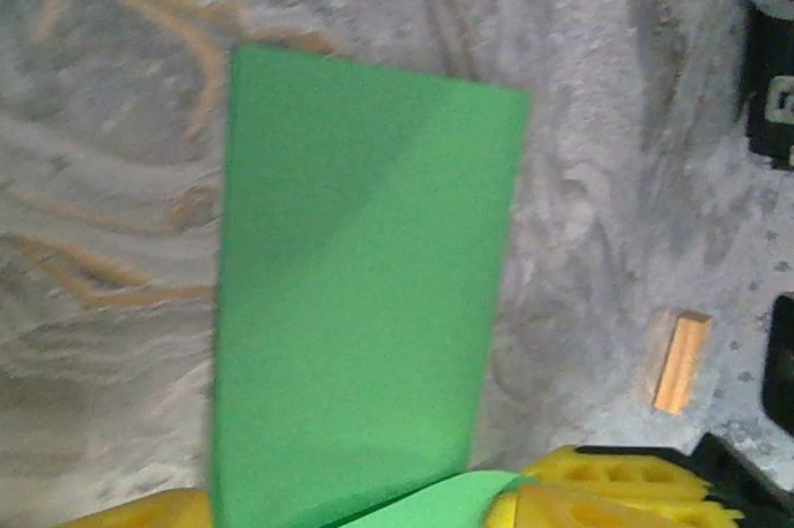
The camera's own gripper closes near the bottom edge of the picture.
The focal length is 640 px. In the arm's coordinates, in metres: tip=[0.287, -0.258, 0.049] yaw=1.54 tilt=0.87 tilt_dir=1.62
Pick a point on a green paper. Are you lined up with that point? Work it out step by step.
Green paper: at (370, 175)
Where the gripper would land if lowered straight down: (210, 430)
Offset right in the image: about 0.042 m
Offset up in the image: about 0.039 m
Image right, in the arm's axes = (cos(yaw), sin(yaw)) = (cos(1.54), sin(1.54)) = (0.031, 1.000)
Image up, in the arm's axes = (-sin(yaw), cos(yaw)) = (-1.000, 0.031)
Move = offset right * image right + offset up * image up = 0.042 * (0.031, 1.000) + 0.039 * (-1.000, 0.031) = (-0.038, 0.043) m
New position = tip + move = (0.287, -0.258) + (-0.038, 0.043) = (0.249, -0.215) m
Distance to move = sqrt((-0.038)^2 + 0.043^2) = 0.057 m
Lined up (within 0.02 m)? 0.057 >= 0.02, so no
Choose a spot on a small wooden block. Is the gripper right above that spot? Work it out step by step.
Small wooden block: at (691, 326)
Where the gripper would land if lowered straight down: (210, 430)
Offset right in the image: about 0.333 m
Offset up in the image: about -0.101 m (measured in the arm's xy plane; from this camera angle, the point appears above the landing spot)
Image right, in the arm's axes = (cos(yaw), sin(yaw)) = (cos(1.54), sin(1.54)) = (0.031, 1.000)
Image up, in the arm's axes = (-sin(yaw), cos(yaw)) = (-1.000, 0.031)
Move = offset right * image right + offset up * image up = 0.333 * (0.031, 1.000) + (-0.101) * (-1.000, 0.031) = (0.111, 0.330) m
New position = tip + move = (0.287, -0.258) + (0.111, 0.330) = (0.398, 0.072) m
Distance to move = sqrt(0.111^2 + 0.330^2) = 0.348 m
Lined up (within 0.02 m)? 0.348 >= 0.02, so no
